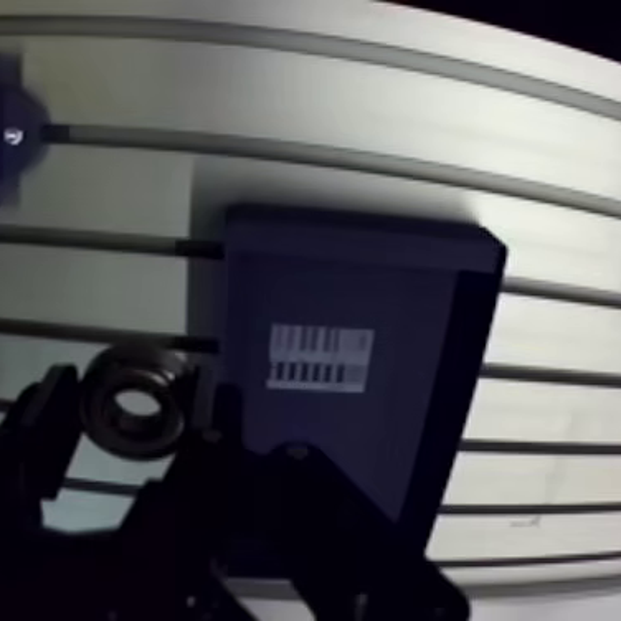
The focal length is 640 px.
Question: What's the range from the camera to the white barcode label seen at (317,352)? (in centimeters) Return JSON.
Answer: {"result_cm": 31.1}

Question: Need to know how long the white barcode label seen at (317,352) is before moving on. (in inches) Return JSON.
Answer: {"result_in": 2.0}

